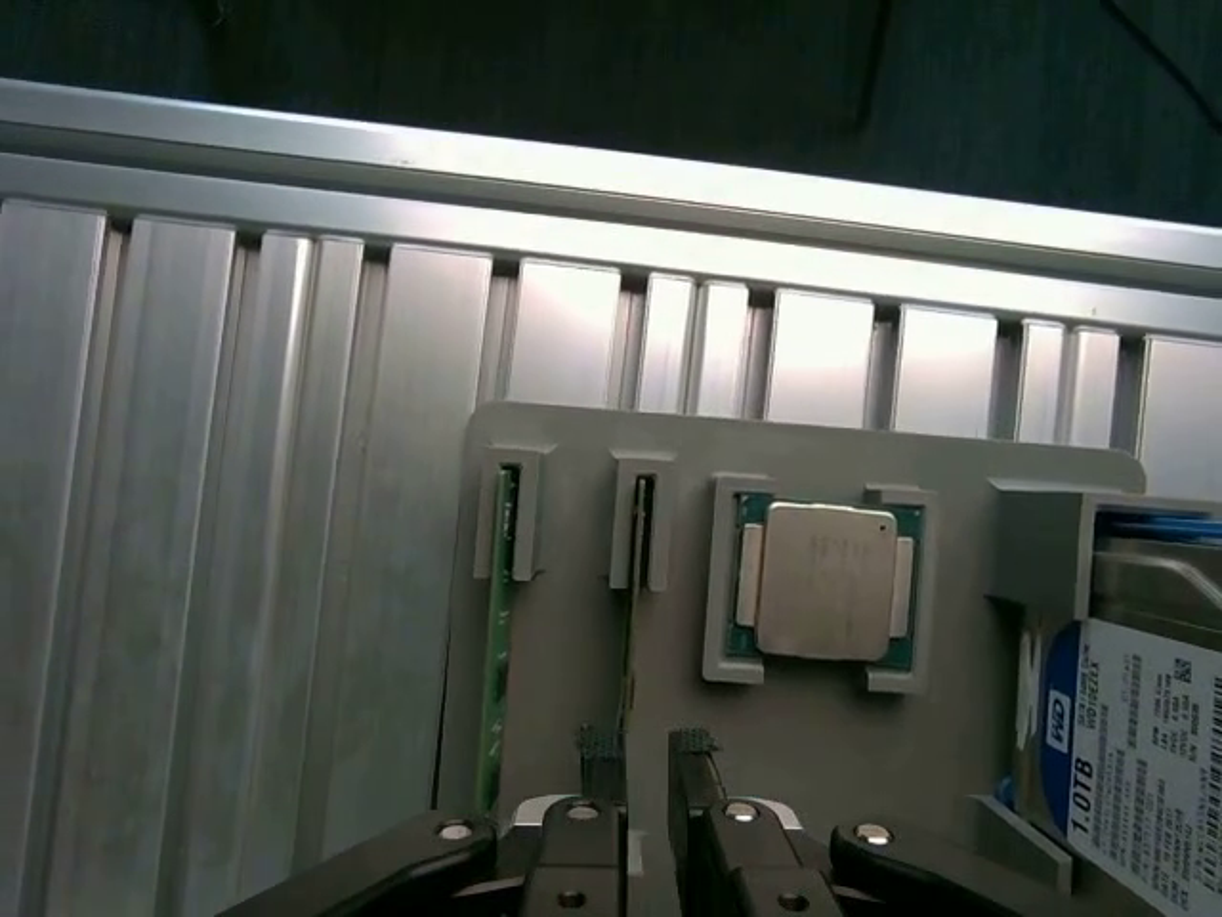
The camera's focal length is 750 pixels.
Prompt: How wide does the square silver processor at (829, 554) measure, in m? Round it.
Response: 0.04 m

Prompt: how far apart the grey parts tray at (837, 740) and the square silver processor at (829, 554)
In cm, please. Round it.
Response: 6 cm

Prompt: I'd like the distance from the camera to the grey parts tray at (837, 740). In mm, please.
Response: 222 mm

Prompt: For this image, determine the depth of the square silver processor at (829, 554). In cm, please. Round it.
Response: 21 cm

